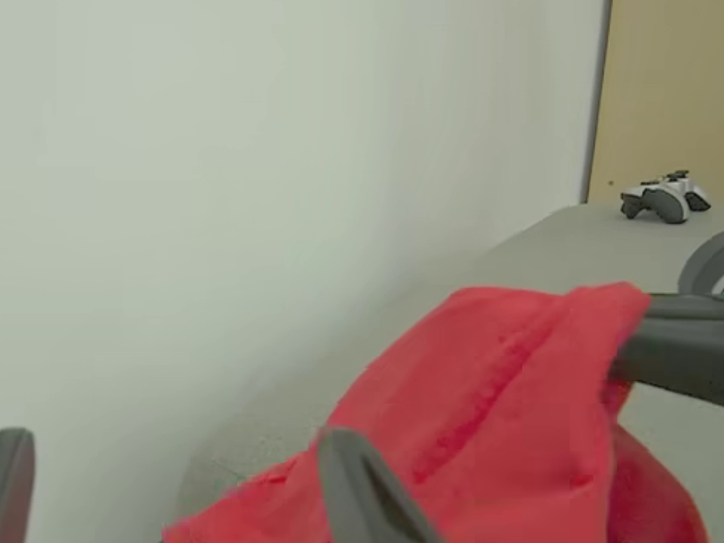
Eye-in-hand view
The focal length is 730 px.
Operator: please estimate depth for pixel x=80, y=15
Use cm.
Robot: about 76.2 cm
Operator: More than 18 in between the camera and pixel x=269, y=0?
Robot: yes
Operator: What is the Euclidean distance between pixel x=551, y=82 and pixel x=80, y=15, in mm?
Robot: about 1351 mm
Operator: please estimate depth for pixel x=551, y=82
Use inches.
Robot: about 74.7 in
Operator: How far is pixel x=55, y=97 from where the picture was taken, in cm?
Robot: about 74.3 cm
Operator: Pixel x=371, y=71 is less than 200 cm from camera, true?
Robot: yes
